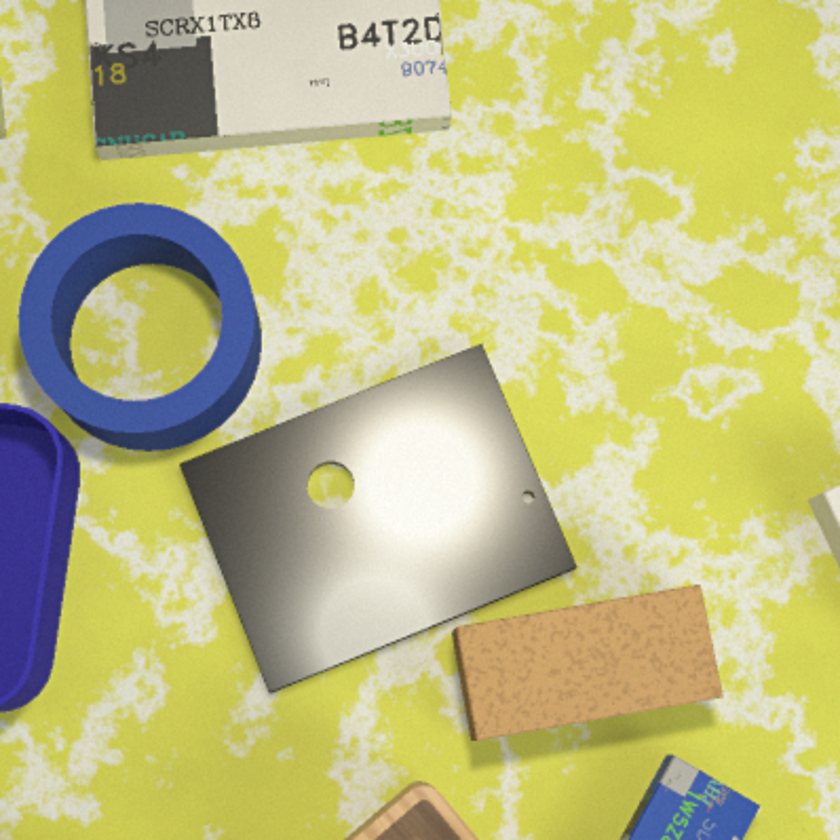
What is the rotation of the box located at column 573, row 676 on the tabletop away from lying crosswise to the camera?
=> roughly 10 deg
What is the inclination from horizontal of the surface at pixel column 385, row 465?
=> roughly 0 deg
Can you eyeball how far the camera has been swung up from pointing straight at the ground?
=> roughly 11 deg
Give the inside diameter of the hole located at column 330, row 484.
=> roughly 22 millimetres
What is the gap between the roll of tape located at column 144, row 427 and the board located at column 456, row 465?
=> roughly 9 millimetres
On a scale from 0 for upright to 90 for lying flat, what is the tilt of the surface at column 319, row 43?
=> roughly 90 deg
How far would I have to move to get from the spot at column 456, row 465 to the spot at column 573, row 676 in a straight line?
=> roughly 114 millimetres
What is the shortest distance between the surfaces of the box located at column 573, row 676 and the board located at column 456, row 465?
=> roughly 5 millimetres
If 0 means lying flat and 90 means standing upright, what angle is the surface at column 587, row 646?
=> roughly 0 deg
